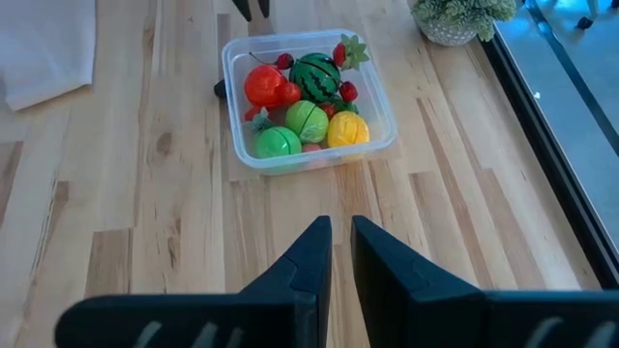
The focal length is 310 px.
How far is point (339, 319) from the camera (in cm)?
31.9
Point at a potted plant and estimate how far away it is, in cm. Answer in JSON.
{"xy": [452, 19], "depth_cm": 43.4}
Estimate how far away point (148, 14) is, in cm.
49.9
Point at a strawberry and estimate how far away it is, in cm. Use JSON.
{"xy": [349, 93], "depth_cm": 40.0}
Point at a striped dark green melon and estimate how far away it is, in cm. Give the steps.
Pixel: (314, 72)
Endpoints: (302, 57), (330, 98)
Size in the image = sqrt((330 - 302)^2 + (98 - 57)^2) = 50 px
Physical size: about 6.2 cm
Distance from the camera = focal length * physical size / size in the image = 310 * 6.2 / 50 = 38.4 cm
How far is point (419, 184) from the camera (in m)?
0.40
